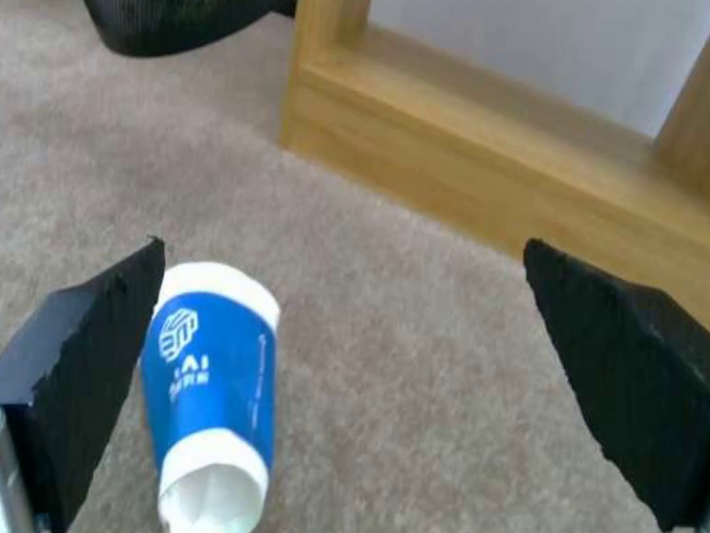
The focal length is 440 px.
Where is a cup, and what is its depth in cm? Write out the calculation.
Position in the image: (208, 357)
Endpoints: (146, 402), (273, 407)
Size in pixels = sqrt((273 - 146)^2 + (407 - 402)^2) = 127 px
Physical size: about 7.2 cm
Distance from the camera = focal length * physical size / size in pixels = 440 * 7.2 / 127 = 24.9 cm
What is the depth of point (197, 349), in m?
0.246
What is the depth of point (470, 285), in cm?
48.9
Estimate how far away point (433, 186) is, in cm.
56.5
